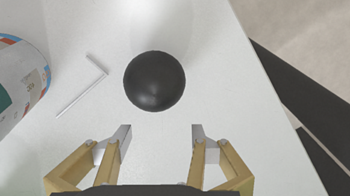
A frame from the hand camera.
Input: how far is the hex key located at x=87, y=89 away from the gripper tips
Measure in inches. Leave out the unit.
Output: 4.2
